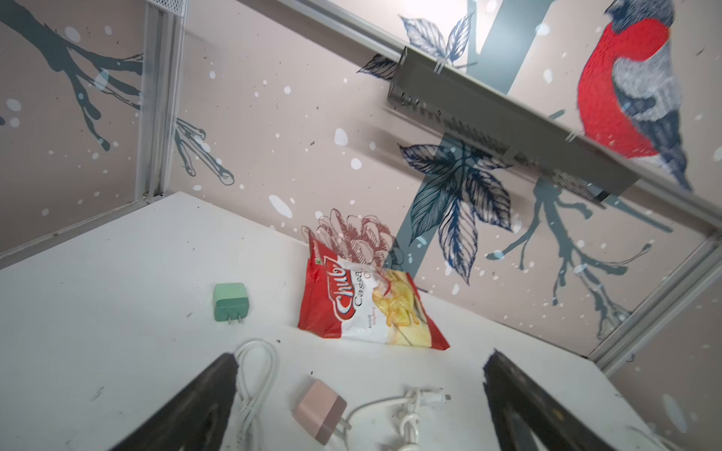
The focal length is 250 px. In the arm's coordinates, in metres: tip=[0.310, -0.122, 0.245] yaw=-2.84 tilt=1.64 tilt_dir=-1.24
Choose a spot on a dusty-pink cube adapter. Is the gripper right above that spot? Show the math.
Dusty-pink cube adapter: at (320, 410)
Where the gripper would land: below the image
Error right in the image ~ 0.045 m
Error up in the image ~ 0.117 m
Image right, in the arm's axes = (cos(yaw), sin(yaw)) = (cos(-2.84), sin(-2.84)) = (-0.955, -0.297)
Image up, in the arm's axes = (-sin(yaw), cos(yaw)) = (0.297, -0.955)
Move = error right * image right + error up * image up = 0.045 * (-0.955, -0.297) + 0.117 * (0.297, -0.955) = (-0.008, -0.125) m
New position = tip + move = (0.310, -0.122) + (-0.008, -0.125) = (0.302, -0.247) m
Length of the move = sqrt((-0.008)**2 + (-0.125)**2) = 0.125 m
Lined up (within 0.02 m)? 0.125 >= 0.02, so no
